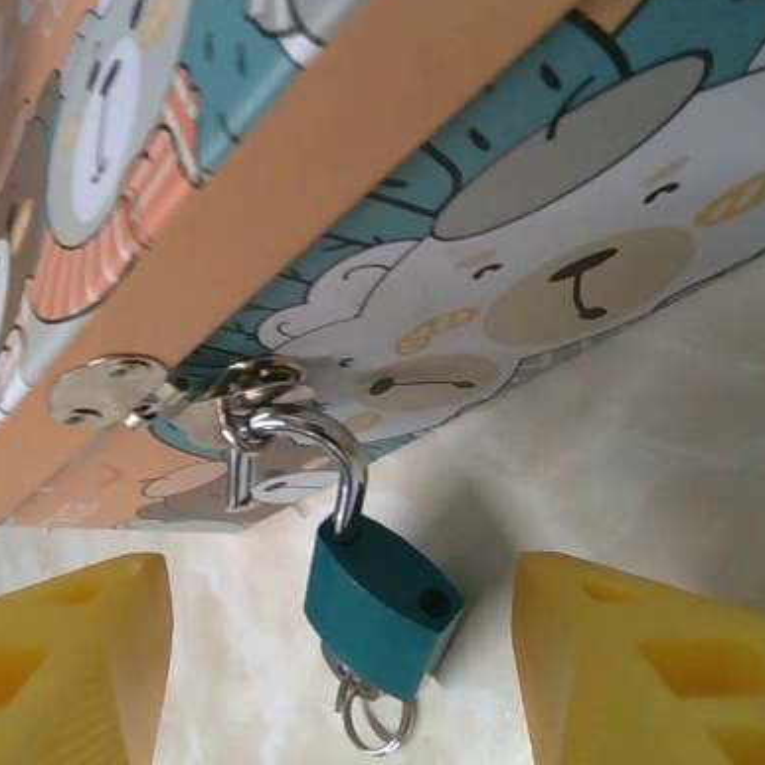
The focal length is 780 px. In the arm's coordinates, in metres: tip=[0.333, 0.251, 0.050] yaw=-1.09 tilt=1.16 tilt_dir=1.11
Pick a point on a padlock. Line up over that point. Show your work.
Padlock: pixel (388, 607)
Going straight down, the gripper lands at: (550, 595)
Gap right in the picture ≈ -0.014 m
Gap up in the picture ≈ -0.002 m
Picture right, in the arm's axes = (cos(yaw), sin(yaw)) = (cos(-1.09), sin(-1.09)) = (0.462, -0.887)
Picture up, in the arm's axes = (-sin(yaw), cos(yaw)) = (0.887, 0.462)
Move = gap right × picture right + gap up × picture up = -0.014 × (0.462, -0.887) + (-0.002) × (0.887, 0.462) = (-0.008, 0.011) m
New position = tip + move = (0.333, 0.251) + (-0.008, 0.011) = (0.325, 0.262) m
Length of the move = √((-0.008)² + 0.011²) = 0.014 m
Lined up to begin with (within 0.02 m)? 0.014 < 0.02, so yes
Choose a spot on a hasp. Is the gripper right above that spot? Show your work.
Hasp: pixel (131, 390)
Going straight down, the gripper lands at: (550, 595)
Gap right in the picture ≈ -0.015 m
Gap up in the picture ≈ 0.025 m
Picture right, in the arm's axes = (cos(yaw), sin(yaw)) = (cos(-1.09), sin(-1.09)) = (0.462, -0.887)
Picture up, in the arm's axes = (-sin(yaw), cos(yaw)) = (0.887, 0.462)
Move = gap right × picture right + gap up × picture up = -0.015 × (0.462, -0.887) + 0.025 × (0.887, 0.462) = (0.015, 0.025) m
New position = tip + move = (0.333, 0.251) + (0.015, 0.025) = (0.348, 0.276) m
Length of the move = √(0.015² + 0.025²) = 0.029 m
Lined up (within 0.02 m)? 0.029 ≥ 0.02, so no
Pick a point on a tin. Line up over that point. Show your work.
Tin: pixel (576, 113)
Going straight down, the gripper lands at: (550, 595)
Gap right in the picture ≈ 0.046 m
Gap up in the picture ≈ 0.039 m
Picture right, in the arm's axes = (cos(yaw), sin(yaw)) = (cos(-1.09), sin(-1.09)) = (0.462, -0.887)
Picture up, in the arm's axes = (-sin(yaw), cos(yaw)) = (0.887, 0.462)
Move = gap right × picture right + gap up × picture up = 0.046 × (0.462, -0.887) + 0.039 × (0.887, 0.462) = (0.056, -0.023) m
New position = tip + move = (0.333, 0.251) + (0.056, -0.023) = (0.389, 0.228) m
Length of the move = √(0.056² + (-0.023)²) = 0.061 m
Lined up to begin with (within 0.02 m)? 0.061 ≥ 0.02, so no
